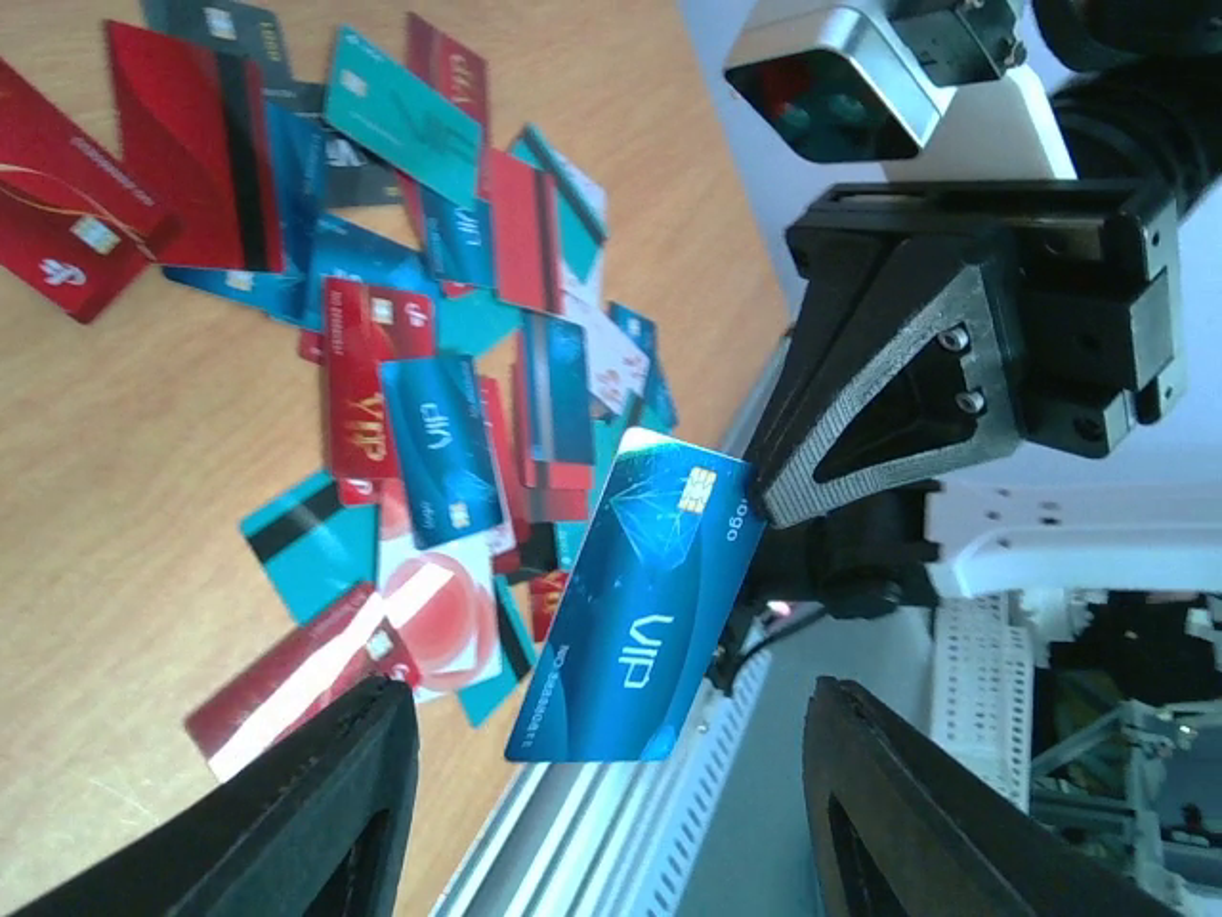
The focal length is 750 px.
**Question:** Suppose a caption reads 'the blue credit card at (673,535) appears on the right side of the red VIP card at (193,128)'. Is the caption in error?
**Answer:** no

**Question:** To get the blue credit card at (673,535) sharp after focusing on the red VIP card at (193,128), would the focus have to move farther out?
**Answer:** no

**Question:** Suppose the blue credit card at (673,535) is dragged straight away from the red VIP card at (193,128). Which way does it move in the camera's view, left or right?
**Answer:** right

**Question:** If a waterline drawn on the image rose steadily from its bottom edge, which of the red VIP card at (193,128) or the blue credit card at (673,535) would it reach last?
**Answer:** the red VIP card

